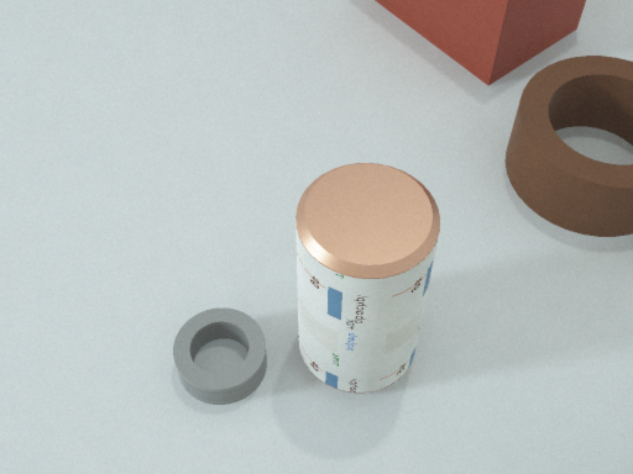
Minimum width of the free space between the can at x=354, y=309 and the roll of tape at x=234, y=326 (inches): 0.7
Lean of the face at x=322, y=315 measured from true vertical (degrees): 0
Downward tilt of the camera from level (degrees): 54
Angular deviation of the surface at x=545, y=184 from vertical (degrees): 0
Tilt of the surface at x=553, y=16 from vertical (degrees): 0
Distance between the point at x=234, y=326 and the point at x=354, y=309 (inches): 4.0
